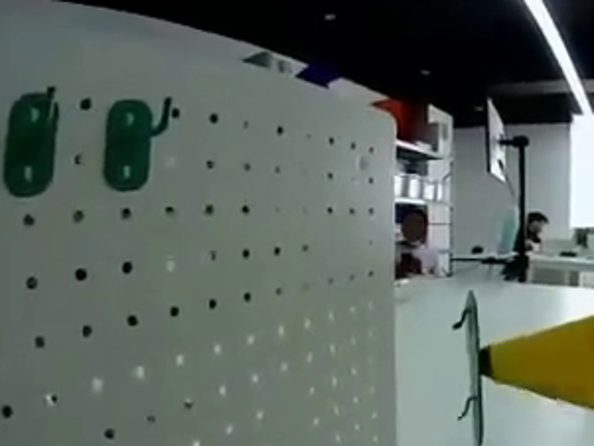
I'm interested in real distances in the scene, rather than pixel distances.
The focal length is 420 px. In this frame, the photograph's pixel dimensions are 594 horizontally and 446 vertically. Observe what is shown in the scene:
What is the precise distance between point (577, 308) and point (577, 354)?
4.394ft

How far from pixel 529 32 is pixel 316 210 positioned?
3878 mm

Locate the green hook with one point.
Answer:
(472,368)

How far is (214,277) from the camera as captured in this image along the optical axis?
235 mm

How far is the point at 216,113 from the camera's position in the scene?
234mm

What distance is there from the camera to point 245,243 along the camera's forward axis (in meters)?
0.251

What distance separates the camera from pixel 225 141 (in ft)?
0.789

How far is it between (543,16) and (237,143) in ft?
10.352

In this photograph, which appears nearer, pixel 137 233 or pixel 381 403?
pixel 137 233

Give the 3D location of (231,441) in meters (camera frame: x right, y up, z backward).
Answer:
(-0.048, -0.129, -0.233)

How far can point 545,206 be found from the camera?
15.015ft

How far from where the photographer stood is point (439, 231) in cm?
438.7

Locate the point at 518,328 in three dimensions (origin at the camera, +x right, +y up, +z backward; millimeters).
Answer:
(562, -267, -939)

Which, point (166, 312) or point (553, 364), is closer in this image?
point (553, 364)

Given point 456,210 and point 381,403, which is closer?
point 381,403

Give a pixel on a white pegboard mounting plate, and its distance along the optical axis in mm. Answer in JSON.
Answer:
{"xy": [95, 350], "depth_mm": 181}

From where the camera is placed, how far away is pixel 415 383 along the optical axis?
646 millimetres

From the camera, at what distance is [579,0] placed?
8.289ft

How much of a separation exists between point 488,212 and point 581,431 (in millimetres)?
4846
